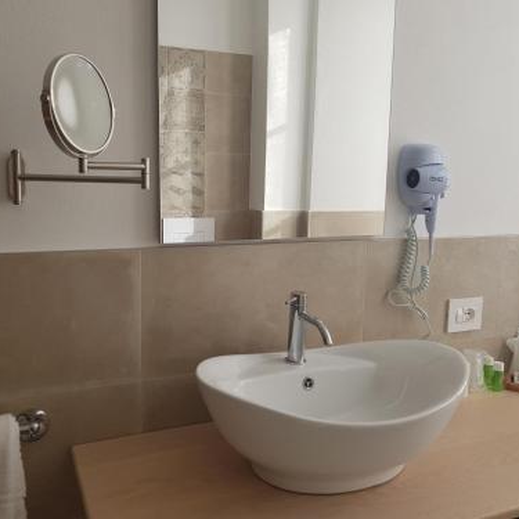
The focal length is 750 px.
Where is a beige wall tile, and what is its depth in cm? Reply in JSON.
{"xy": [242, 299], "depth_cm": 180.7}
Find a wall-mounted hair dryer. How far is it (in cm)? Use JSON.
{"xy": [418, 201], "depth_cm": 194.8}
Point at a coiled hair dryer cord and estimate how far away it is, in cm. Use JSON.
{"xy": [407, 278], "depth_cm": 199.7}
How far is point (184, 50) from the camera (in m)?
1.674
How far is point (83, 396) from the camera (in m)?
1.679
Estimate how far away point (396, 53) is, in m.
1.937
